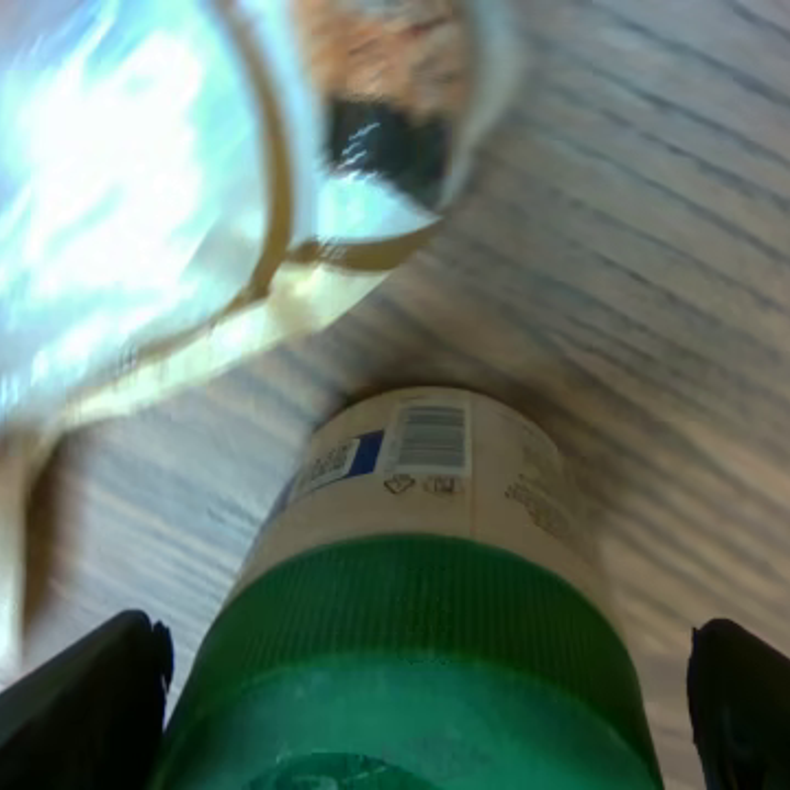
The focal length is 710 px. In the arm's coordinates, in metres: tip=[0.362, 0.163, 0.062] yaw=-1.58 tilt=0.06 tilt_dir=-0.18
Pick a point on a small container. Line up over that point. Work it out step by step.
Small container: pixel (415, 666)
Where the gripper would land: (444, 439)
Error right in the image ≈ -0.003 m
Error up in the image ≈ 0.015 m (as if seen from straight overhead; perspective puts the point's pixel below the landing spot)
Image right, in the arm's axes = (cos(yaw), sin(yaw)) = (cos(-1.58), sin(-1.58)) = (-0.009, -1.000)
Image up, in the arm's axes = (-sin(yaw), cos(yaw)) = (1.000, -0.009)
Move = error right × image right + error up × image up = -0.003 × (-0.009, -1.000) + 0.015 × (1.000, -0.009) = (0.015, 0.003) m
Target = tip + move = (0.362, 0.163) + (0.015, 0.003) = (0.377, 0.166) m
Length of the move = √(0.015² + 0.003²) = 0.015 m
Already lined up (within 0.02 m)? 0.015 < 0.02, so yes
